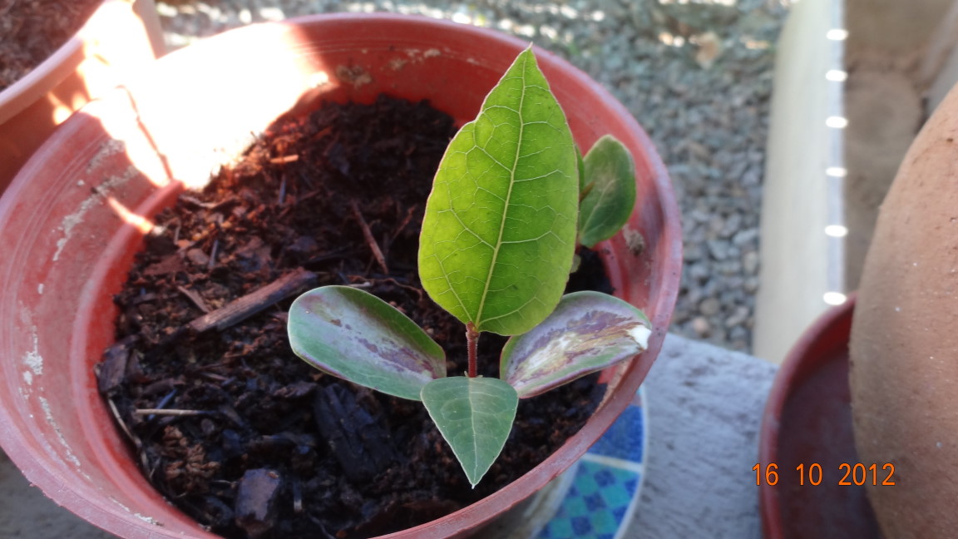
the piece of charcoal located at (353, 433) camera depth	24 cm
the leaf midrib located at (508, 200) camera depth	19 cm
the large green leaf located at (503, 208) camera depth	19 cm
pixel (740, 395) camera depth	33 cm
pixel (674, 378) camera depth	33 cm
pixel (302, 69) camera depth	28 cm
